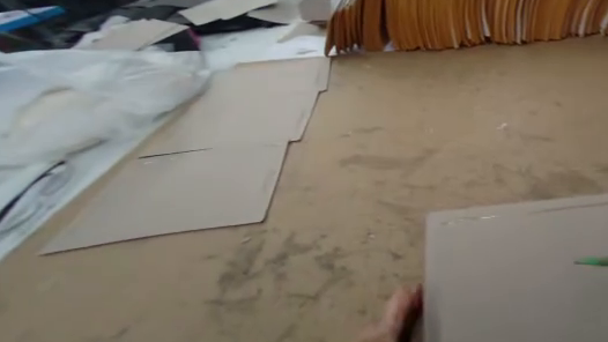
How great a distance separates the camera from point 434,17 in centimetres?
55.6

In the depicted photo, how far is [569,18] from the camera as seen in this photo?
476 mm

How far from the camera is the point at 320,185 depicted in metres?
0.453

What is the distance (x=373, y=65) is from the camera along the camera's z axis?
64.7 cm

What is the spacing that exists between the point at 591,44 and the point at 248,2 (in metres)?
0.954

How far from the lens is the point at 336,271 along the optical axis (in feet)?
1.200

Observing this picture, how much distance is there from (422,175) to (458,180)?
0.042 m

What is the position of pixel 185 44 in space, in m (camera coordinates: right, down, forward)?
(-0.271, -0.398, 0.965)

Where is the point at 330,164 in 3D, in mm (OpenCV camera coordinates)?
(32, -8, 475)

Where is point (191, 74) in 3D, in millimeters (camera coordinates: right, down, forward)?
(-203, -243, 781)

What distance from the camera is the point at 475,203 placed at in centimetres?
35.1

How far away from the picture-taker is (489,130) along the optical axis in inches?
16.13

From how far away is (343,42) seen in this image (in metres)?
0.692

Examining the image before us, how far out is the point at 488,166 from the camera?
0.375 m

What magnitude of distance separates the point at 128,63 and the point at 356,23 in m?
0.378
